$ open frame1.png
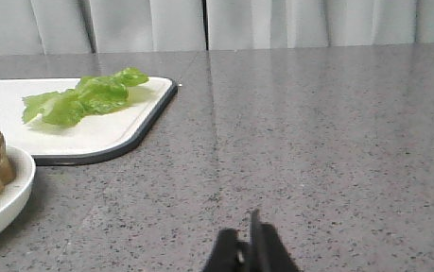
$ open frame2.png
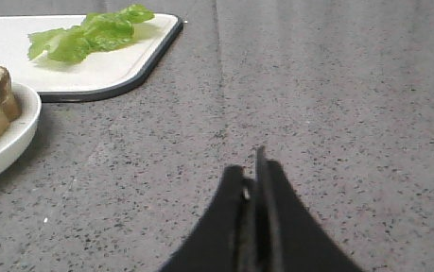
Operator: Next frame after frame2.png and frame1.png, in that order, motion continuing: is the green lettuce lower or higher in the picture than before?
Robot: lower
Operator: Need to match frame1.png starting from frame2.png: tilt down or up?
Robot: up
